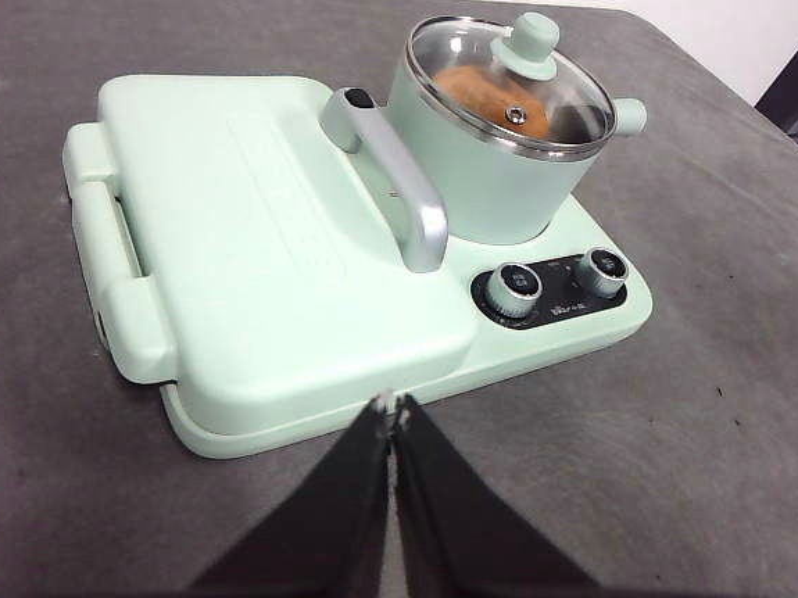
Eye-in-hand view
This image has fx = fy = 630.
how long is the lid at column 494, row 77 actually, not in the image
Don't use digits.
one hundred fifty-four millimetres
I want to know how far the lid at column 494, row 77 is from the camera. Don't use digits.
four hundred thirty-four millimetres
